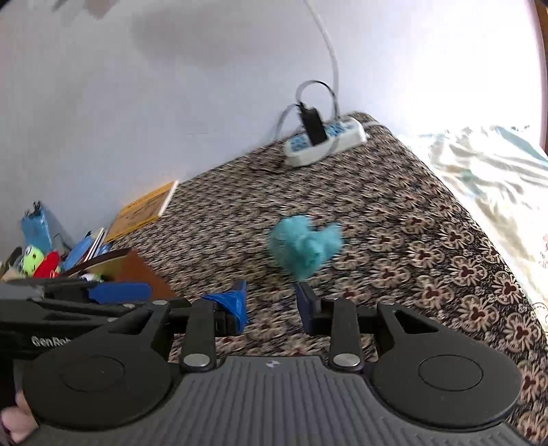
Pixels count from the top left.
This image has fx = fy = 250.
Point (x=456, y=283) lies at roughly 8.3 inches from the camera.
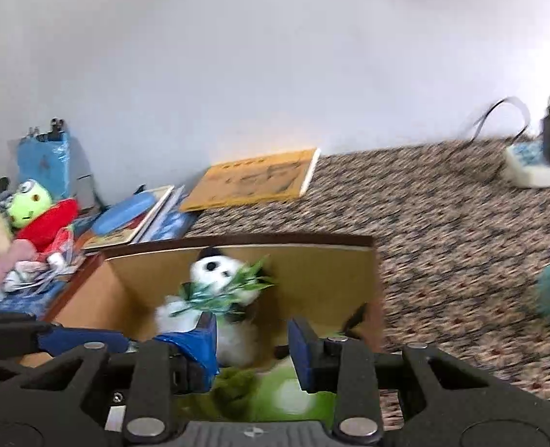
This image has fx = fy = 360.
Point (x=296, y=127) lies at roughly 29.4 inches from the camera.
